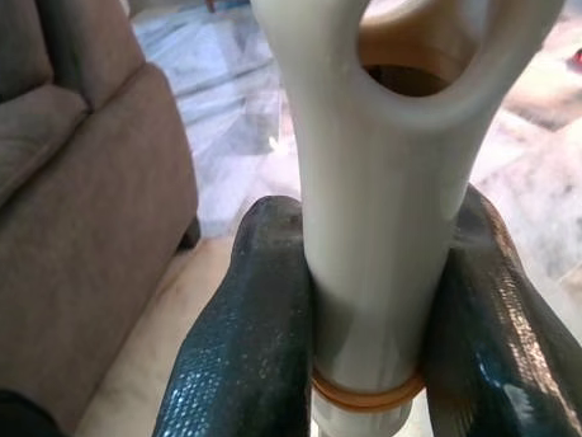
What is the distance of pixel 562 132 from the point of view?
127.6cm

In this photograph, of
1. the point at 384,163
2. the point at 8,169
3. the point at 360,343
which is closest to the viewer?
the point at 384,163

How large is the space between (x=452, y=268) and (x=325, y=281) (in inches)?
0.71

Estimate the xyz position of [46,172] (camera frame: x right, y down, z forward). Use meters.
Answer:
(-0.372, -0.071, 0.812)

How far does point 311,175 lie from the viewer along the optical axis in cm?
6.8

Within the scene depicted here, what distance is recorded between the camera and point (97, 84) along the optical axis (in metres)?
0.890

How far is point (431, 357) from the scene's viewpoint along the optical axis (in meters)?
0.077

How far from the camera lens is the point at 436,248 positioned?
69mm

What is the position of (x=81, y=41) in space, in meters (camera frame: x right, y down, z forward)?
(-0.346, -0.294, 0.868)

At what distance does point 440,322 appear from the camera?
0.073 meters

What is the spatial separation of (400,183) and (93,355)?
934 millimetres

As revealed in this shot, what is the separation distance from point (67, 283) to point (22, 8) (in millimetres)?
429

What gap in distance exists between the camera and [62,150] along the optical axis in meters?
0.832

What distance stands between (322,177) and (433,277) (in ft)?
0.073

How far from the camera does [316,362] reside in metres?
0.085

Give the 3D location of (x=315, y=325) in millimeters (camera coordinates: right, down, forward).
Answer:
(4, 16, 81)

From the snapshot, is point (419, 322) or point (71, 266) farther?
point (71, 266)

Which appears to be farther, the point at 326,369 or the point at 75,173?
the point at 75,173

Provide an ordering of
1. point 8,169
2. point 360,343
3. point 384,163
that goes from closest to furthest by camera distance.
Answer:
point 384,163
point 360,343
point 8,169

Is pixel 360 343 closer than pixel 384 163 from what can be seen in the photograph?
No

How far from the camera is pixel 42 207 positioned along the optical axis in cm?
80.3

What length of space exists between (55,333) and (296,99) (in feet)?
2.786
